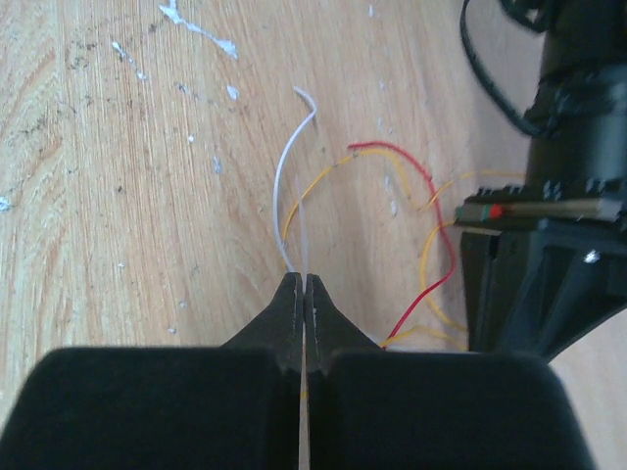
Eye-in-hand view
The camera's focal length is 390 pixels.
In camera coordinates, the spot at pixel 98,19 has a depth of 16.1 centimetres.
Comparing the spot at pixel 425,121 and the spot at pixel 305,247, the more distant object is the spot at pixel 425,121.
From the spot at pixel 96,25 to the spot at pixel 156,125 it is 4.7 centimetres.
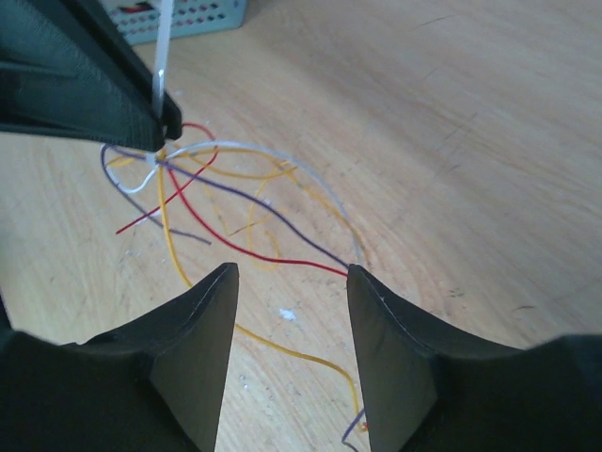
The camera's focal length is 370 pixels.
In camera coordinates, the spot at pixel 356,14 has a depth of 38.8 centimetres.
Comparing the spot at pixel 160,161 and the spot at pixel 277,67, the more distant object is the spot at pixel 277,67.
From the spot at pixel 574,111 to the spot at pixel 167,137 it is 30.0 centimetres.
